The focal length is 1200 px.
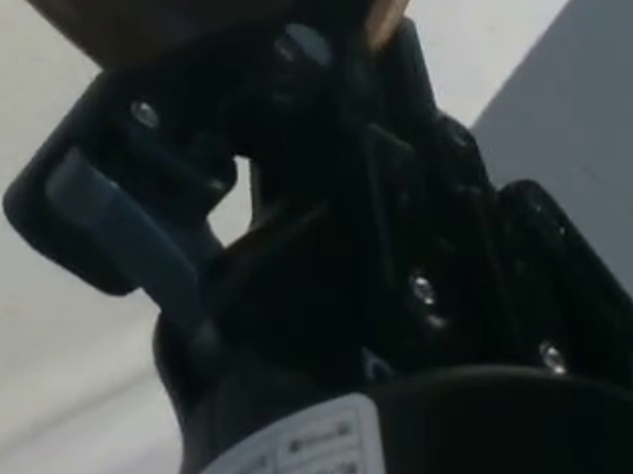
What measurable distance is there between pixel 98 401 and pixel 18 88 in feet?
0.795

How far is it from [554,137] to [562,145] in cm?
1.3

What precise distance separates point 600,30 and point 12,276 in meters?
0.940

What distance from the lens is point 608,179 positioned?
132.5 cm

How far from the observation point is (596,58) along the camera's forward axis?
131.8 centimetres

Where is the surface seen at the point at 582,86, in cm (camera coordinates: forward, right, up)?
(133.0, 28.2, 16.2)

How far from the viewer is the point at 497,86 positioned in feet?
2.212

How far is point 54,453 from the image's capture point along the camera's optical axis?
63.8cm

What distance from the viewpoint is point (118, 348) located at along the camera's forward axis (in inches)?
23.76

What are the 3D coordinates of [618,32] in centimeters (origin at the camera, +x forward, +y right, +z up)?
(129.9, 31.2, 21.4)

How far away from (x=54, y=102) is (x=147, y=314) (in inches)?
6.97

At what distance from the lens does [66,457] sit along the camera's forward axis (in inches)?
25.54

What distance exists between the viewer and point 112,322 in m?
0.585

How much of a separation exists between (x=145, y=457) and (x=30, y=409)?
131 millimetres

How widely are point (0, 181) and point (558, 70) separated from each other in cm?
97.5

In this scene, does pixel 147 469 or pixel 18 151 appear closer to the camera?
pixel 18 151

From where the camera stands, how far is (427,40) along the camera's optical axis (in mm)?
593

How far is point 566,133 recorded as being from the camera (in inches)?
52.99

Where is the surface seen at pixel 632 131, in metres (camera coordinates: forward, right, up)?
(1.303, 0.326, 0.110)
